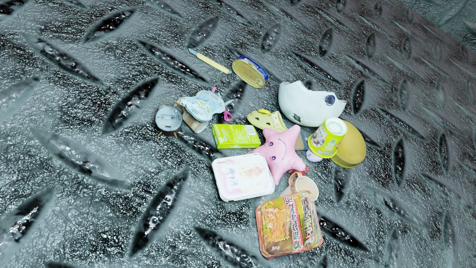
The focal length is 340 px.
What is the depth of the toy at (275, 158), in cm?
109.7
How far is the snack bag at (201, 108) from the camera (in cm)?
109.4
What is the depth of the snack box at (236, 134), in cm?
114.5
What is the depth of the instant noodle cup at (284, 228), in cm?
97.6
